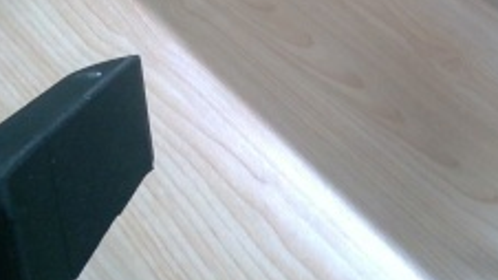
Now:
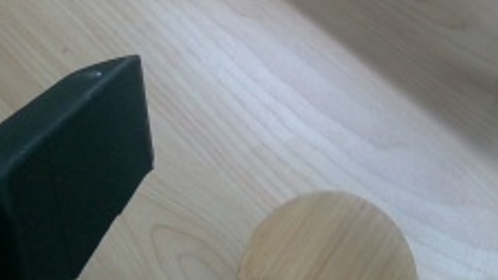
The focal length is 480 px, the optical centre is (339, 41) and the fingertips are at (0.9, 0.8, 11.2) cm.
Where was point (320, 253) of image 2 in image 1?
out of view
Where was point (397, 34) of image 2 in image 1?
[424, 208]
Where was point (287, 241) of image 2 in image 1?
out of view
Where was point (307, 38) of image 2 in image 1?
[328, 212]
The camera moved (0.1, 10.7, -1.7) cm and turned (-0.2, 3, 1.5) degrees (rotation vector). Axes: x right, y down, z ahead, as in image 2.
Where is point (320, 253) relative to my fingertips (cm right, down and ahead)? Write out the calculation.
Match in image 1: out of view, so can't triangulate
Depth by eye ~ 17.4 cm
Right of the camera = (x - centre x) * depth / focal length = (320 - 339) * 17.4 / 480 = -0.7 cm
Down from the camera = (y - centre y) * depth / focal length = (253 - 41) * 17.4 / 480 = 7.7 cm
From the fingertips = (right, down, depth) - fingertips = (-0.7, 7.7, 17.4) - (0.9, 0.8, 11.2) = (-1.6, 6.9, 6.2) cm
If I closed now, would that point be between the fingertips? no
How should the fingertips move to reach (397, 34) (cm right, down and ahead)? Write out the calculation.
Match in image 1: (424, 208)
Lens distortion: small
Corrected for the turn = (424, 208) rotated by (0.2, -3, -1.5) degrees = (402, 203)
Parallax in y = 203 - 34 = 169 px
Pixels from centre = 203 - 41 = 162 px
Depth = (focal length * move down - pixels from centre * move ahead) / parallax = (480 * 10.7 - 162 * (-1.7)) / 169 = (5136 - (-275.4)) / 169 = 5411.4 / 169 = 32.0 cm
Right of the camera = (x - centre x) * depth / focal length = (397 - 339) * 32.0 / 480 = 3.9 cm
Down from the camera = (y - centre y) * depth / focal length = (34 - 41) * 32.0 / 480 = -0.5 cm
From the fingertips = (right, down, depth) - fingertips = (3.9, -0.5, 32.0) - (0.9, 0.8, 11.2) = (3.0, -1.3, 20.8) cm
If I closed now, would that point be between the fingertips? no
